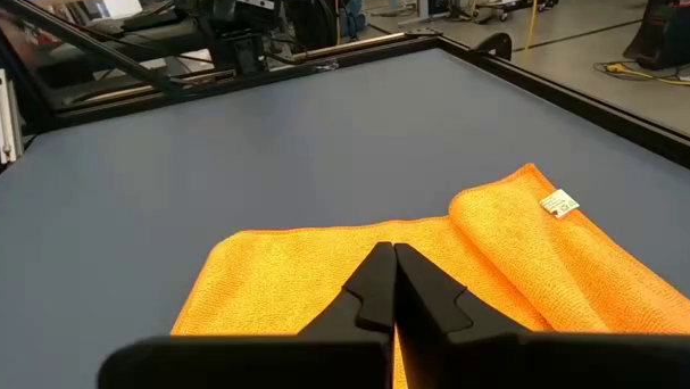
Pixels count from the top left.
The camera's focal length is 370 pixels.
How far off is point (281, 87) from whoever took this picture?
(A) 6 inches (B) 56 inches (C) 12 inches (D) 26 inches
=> (D) 26 inches
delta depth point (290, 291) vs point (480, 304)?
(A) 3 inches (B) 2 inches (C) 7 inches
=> (C) 7 inches
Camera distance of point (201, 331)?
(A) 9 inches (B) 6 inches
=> (A) 9 inches
